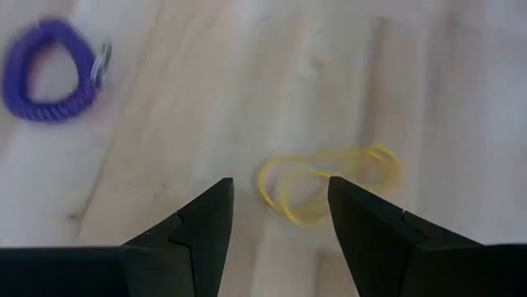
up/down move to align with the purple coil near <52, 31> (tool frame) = up 0.064 metres
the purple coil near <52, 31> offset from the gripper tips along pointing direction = 0.055 metres
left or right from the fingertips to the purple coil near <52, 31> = left
